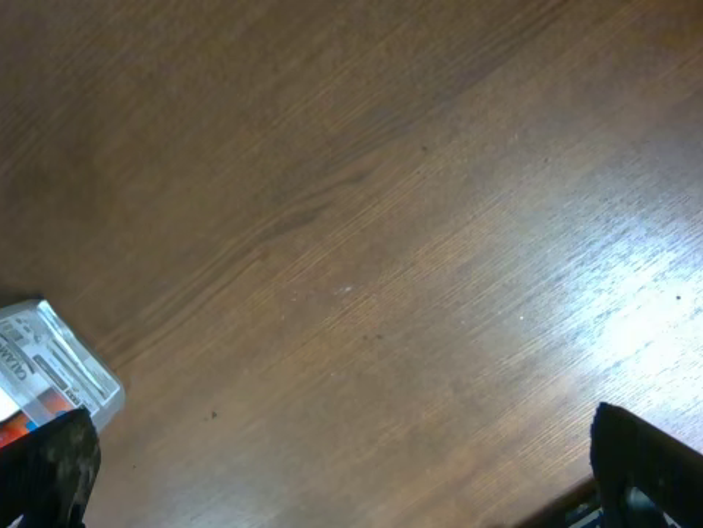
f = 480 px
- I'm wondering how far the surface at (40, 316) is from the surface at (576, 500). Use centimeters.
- 46.0 cm.
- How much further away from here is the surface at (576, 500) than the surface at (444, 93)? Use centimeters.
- 6.5 cm.
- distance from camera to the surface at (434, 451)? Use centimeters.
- 39.9 cm.
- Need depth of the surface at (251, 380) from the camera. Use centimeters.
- 38.5 cm.
